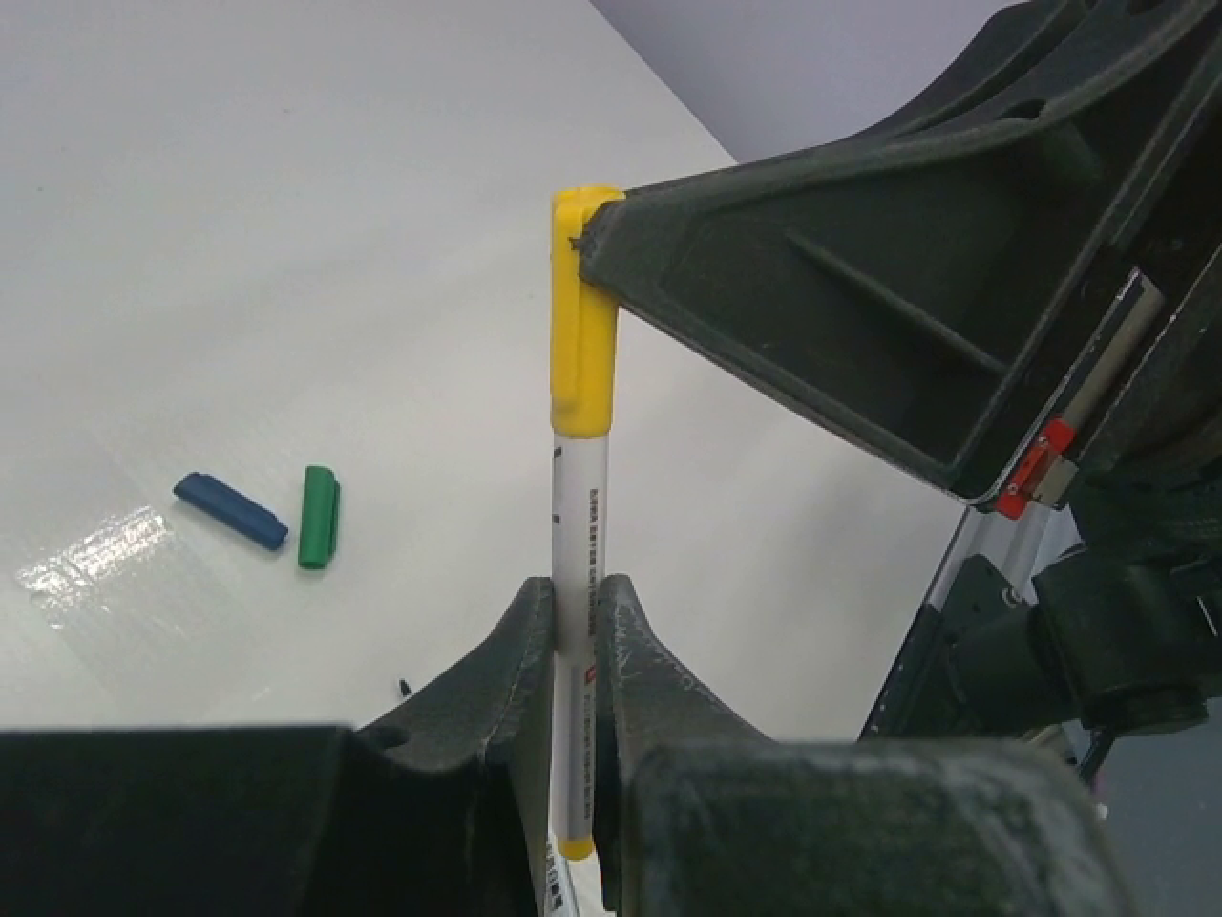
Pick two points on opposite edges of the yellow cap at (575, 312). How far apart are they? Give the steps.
True size ≈ 1.0 cm
Opposite edges: (552, 311), (615, 314)
Size in the image = √((615 − 552)² + (314 − 311)²) = 63 px
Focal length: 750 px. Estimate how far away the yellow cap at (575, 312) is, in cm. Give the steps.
Distance = focal length × true size ÷ size in the image = 750 × 1.0 ÷ 63 = 11.9 cm
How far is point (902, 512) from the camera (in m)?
0.51
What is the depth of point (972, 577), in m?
0.50
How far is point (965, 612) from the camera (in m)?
0.47
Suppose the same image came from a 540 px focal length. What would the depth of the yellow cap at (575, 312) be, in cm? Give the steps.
Distance = focal length × true size ÷ size in the image = 540 × 1.0 ÷ 63 = 8.6 cm
